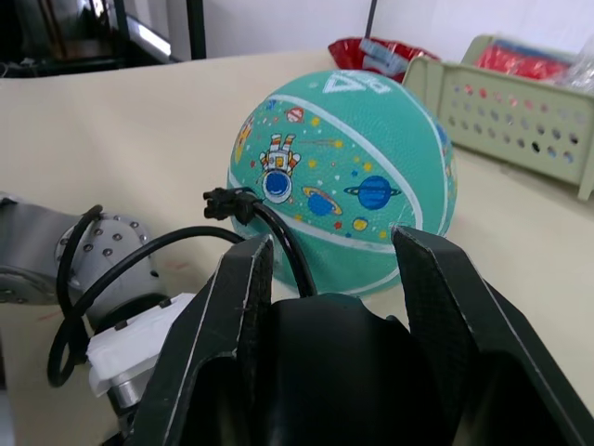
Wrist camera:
**How far does point (572, 200) lie from the point of view of this shot?
A. 635 mm
B. 224 mm
C. 317 mm
D. 449 mm**
D.

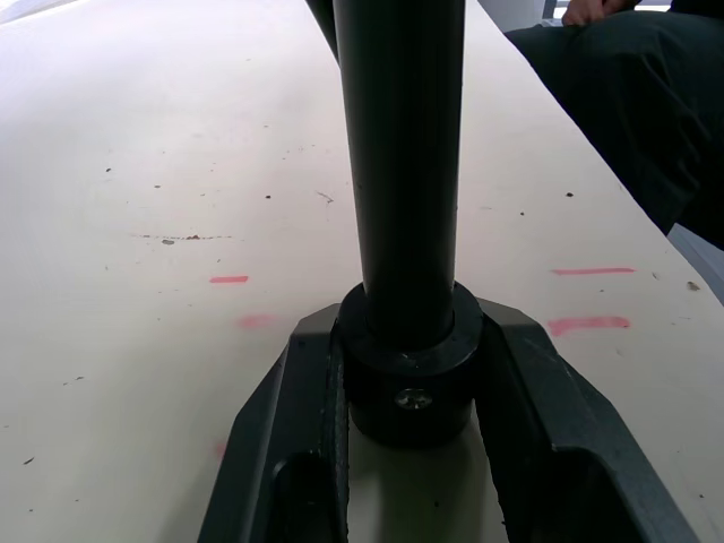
**How far does point (433, 162) lie from the point of view of this shot?
A. 61 mm
B. 92 mm
C. 210 mm
D. 139 mm**
A.

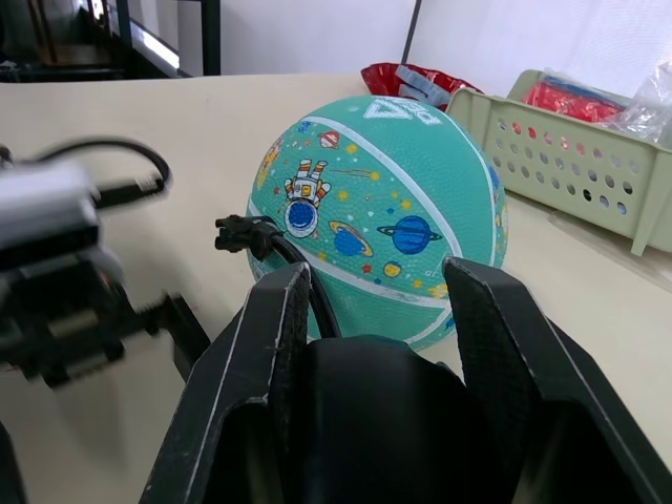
**How far does point (553, 160) lie from the point of view of this shot?
A. 470 mm
B. 226 mm**
A.

